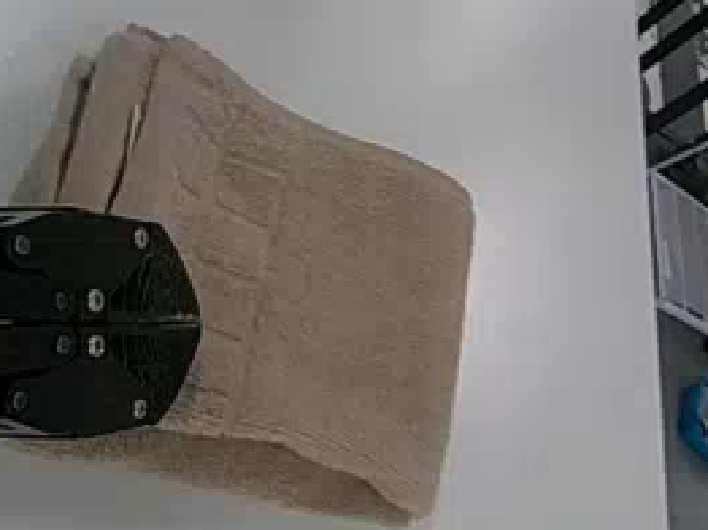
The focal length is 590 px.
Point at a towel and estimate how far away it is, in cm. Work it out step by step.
Location: (320, 228)
Endpoints: (195, 484), (276, 106)
Size in the image = √((276 - 195)² + (484 - 106)²) = 387 px
Real size ≈ 17.0 cm
Depth = focal length · real size / size in the image = 590 · 17.0 / 387 = 25.9 cm
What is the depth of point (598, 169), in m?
0.487
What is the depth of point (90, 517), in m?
0.217
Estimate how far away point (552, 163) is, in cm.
45.3
